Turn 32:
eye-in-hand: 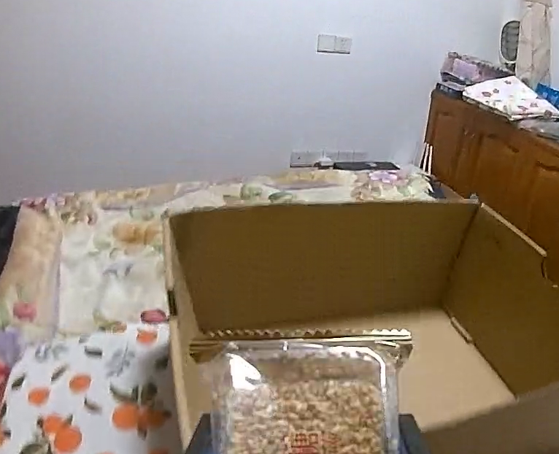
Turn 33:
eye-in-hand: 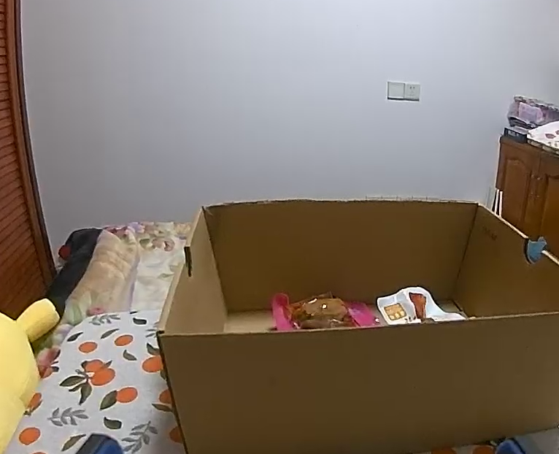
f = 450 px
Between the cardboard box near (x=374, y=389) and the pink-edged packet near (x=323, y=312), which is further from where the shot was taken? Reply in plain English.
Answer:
The farther one is the pink-edged packet.
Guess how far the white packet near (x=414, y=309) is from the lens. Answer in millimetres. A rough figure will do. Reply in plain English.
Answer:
It's 412mm away.
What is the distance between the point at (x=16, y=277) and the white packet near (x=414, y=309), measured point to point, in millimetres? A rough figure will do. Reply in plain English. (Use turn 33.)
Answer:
Just about 1074mm.
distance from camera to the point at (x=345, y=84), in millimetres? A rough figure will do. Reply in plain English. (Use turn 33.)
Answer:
Estimated at 2129mm.
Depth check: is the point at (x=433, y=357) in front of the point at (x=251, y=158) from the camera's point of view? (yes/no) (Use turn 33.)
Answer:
yes
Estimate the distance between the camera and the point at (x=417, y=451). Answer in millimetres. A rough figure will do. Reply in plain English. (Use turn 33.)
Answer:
Approximately 293mm.
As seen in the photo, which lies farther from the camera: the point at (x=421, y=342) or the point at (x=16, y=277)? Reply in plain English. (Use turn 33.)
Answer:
My answer is the point at (x=16, y=277).
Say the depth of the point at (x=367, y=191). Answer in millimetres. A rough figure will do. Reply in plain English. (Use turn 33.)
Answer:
Depth: 2340mm.
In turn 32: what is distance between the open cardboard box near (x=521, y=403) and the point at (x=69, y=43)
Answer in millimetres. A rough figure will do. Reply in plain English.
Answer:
2066mm or so.
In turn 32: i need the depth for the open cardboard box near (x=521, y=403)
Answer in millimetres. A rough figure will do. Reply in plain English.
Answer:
193mm from the camera.
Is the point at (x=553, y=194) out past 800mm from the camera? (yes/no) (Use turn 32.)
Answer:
yes
